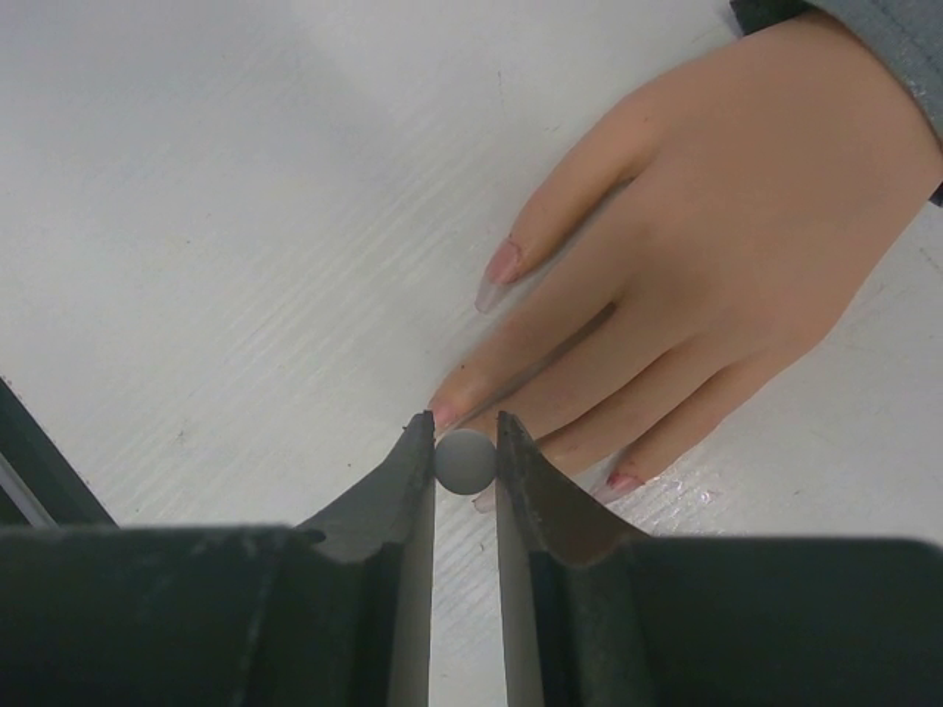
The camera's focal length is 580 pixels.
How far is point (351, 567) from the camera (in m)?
0.042
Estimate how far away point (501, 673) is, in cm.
19.6
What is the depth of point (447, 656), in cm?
19.9
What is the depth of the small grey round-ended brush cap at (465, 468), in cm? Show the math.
True size ≈ 1.4 cm
Endpoints: (465, 430), (465, 494)
Apparent size = 494 - 430 = 64 px
Depth = focal length × true size / apparent size = 580 × 1.4 / 64 = 12.7 cm
